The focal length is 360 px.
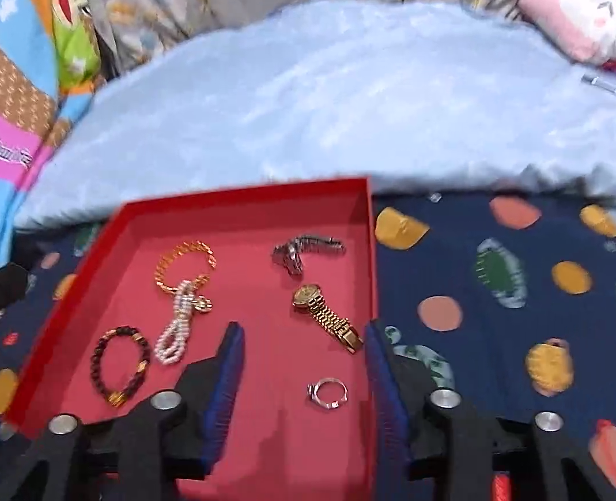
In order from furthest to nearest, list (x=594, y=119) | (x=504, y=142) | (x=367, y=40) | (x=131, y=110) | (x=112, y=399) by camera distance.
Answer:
(x=367, y=40) → (x=131, y=110) → (x=594, y=119) → (x=504, y=142) → (x=112, y=399)

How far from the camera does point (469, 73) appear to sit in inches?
19.14

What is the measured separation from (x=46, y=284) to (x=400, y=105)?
0.485 m

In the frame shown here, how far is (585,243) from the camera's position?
25.0cm

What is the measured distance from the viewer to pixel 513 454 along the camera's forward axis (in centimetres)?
6.2

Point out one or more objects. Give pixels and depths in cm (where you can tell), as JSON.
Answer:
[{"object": "silver watch", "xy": [293, 251], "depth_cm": 27.2}, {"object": "pink plush toy", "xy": [590, 24]}, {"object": "gold bangle", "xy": [184, 263]}, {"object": "red tray", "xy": [244, 197], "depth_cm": 30.4}, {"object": "gold watch", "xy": [328, 311], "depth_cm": 24.7}, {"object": "pearl string", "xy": [177, 324]}]

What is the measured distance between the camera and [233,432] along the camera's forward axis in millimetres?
197

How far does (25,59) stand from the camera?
1.643 feet

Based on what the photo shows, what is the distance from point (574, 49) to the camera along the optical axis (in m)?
0.522

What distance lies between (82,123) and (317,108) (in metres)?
0.529

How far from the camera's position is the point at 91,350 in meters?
0.254

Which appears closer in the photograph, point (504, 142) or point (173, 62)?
point (504, 142)

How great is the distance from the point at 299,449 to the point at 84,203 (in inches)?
14.58

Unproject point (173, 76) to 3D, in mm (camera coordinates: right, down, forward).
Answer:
(-303, -391, 699)

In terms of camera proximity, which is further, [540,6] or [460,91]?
[540,6]

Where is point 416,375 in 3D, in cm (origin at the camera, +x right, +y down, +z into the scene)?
(2.9, 3.3, 8.8)

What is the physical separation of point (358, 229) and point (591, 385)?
0.225 meters

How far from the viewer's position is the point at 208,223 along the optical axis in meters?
0.325
